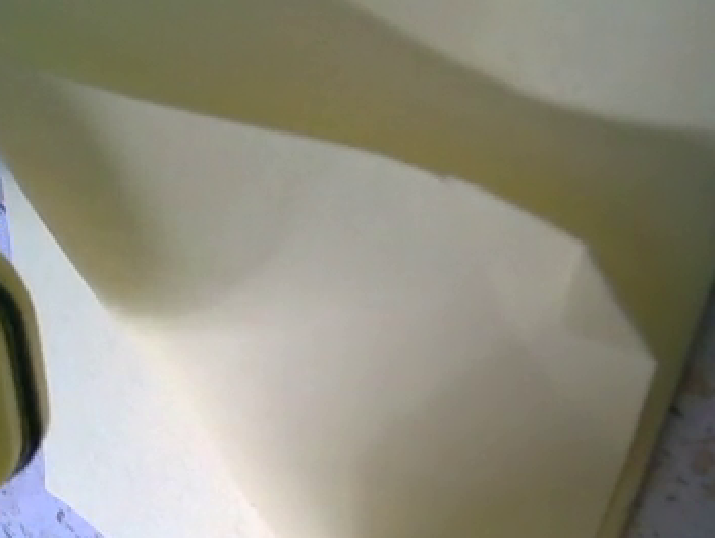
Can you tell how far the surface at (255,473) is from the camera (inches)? Roughly 3.7 inches.
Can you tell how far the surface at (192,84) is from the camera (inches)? Roughly 3.1 inches.
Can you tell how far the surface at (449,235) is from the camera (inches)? Roughly 2.5 inches.
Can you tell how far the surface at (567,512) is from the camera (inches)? Roughly 2.6 inches.
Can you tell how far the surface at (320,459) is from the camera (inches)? Roughly 3.3 inches.
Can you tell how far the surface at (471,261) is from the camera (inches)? Roughly 2.5 inches.
